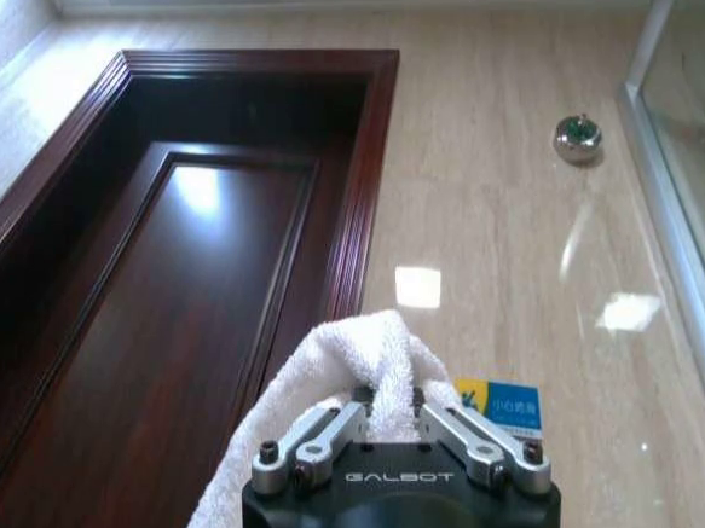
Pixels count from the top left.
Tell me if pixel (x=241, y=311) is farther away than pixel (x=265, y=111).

no

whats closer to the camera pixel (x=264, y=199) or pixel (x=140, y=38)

pixel (x=264, y=199)

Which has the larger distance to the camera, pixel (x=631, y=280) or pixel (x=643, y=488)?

Pixel (x=631, y=280) is deeper.

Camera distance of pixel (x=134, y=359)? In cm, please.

Looks like 82 cm.

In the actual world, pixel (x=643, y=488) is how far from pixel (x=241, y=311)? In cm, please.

Approximately 72 cm.

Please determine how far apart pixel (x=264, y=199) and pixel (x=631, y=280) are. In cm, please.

I'd say 80 cm.

